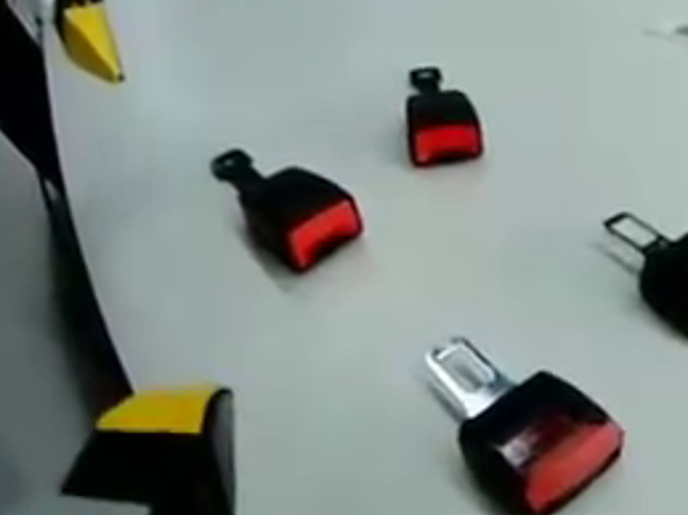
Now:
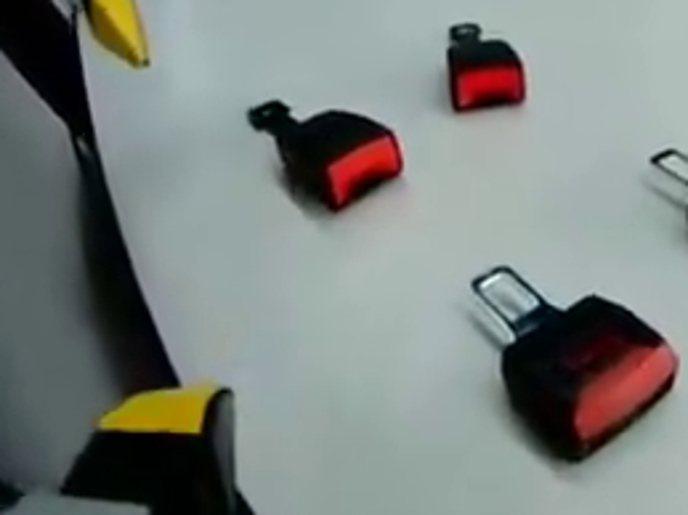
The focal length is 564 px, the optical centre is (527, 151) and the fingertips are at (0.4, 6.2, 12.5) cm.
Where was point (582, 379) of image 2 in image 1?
[533, 454]
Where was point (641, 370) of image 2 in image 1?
[587, 445]
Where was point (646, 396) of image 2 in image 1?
[593, 469]
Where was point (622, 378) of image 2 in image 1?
[570, 452]
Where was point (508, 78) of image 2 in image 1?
[466, 135]
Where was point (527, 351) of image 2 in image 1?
[483, 426]
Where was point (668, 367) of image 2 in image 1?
[613, 442]
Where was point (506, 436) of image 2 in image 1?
[463, 503]
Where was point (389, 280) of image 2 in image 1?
[351, 346]
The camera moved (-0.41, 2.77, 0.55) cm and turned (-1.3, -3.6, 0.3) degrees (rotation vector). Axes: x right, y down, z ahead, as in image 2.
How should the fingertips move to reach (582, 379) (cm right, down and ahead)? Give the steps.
Match in image 1: (533, 454)
Lens distortion: too large to triangulate
Depth ≈ 17.0 cm
Right of the camera ≈ 1.8 cm
Down from the camera ≈ 7.3 cm
Offset = (right, down, depth) − fingertips = (1.8, 7.3, 17.0) − (0.4, 6.2, 12.5) = (1.4, 1.1, 4.5) cm
Between the fingers? no
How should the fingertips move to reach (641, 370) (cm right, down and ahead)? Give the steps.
Match in image 1: (587, 445)
Lens distortion: too large to triangulate
Depth ≈ 17.6 cm
Right of the camera ≈ 3.8 cm
Down from the camera ≈ 7.3 cm
Offset = (right, down, depth) − fingertips = (3.8, 7.3, 17.6) − (0.4, 6.2, 12.5) = (3.4, 1.1, 5.1) cm
Between the fingers? no
